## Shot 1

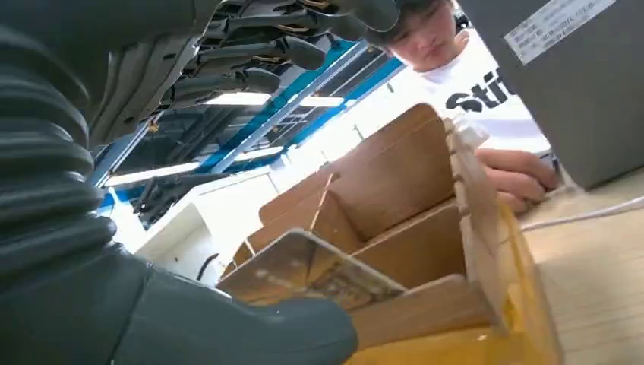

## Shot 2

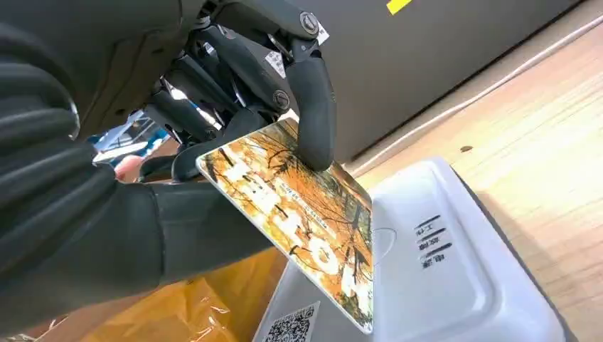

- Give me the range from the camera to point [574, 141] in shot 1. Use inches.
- 11.1 in.
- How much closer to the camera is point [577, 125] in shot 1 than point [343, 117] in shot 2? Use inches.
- 3.2 in.
